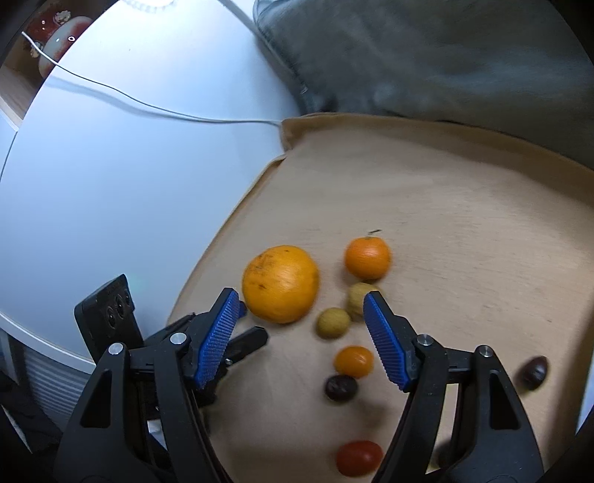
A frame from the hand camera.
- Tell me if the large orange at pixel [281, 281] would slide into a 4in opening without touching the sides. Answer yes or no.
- Yes.
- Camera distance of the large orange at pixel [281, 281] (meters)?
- 0.173m.
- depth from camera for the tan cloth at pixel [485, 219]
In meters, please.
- 0.136m.
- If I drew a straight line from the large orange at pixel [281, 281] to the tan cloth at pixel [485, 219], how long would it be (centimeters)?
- 17.2cm.
